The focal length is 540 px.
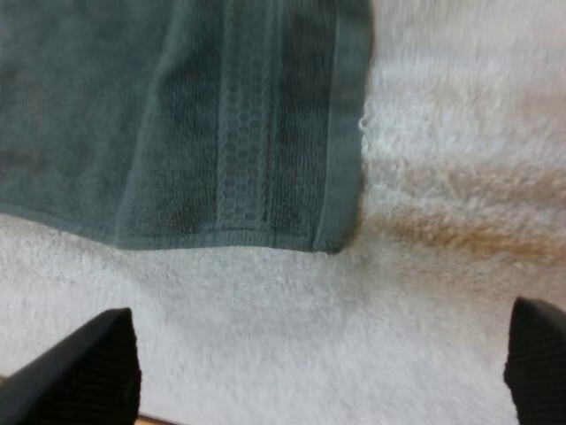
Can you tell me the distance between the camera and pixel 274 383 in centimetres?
31.5

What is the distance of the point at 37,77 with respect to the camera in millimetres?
370

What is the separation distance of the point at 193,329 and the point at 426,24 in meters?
0.223

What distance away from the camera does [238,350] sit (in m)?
0.323

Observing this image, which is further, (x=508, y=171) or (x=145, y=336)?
(x=145, y=336)

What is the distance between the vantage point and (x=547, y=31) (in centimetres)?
27.8

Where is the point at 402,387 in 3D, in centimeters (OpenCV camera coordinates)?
(6.1, 9.0, 29.2)

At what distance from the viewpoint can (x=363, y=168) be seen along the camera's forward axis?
302 millimetres

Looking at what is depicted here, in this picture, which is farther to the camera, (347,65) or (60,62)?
(60,62)

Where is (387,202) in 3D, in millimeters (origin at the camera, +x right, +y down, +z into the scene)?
(54, -10, 297)

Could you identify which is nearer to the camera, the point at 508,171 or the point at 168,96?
the point at 508,171

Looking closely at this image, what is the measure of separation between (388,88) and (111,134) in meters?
0.179

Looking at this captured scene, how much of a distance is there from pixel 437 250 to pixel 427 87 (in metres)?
0.088

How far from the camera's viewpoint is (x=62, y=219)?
36.1 centimetres

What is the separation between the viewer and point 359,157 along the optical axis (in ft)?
0.993

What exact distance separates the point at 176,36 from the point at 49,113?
109mm

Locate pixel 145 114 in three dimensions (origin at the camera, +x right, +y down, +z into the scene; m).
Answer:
(-0.090, -0.066, 0.338)

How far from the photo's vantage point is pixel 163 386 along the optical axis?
1.110 ft

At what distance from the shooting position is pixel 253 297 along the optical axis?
0.320 m

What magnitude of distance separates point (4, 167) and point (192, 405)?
0.208 m

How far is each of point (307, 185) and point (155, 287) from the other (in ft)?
0.388
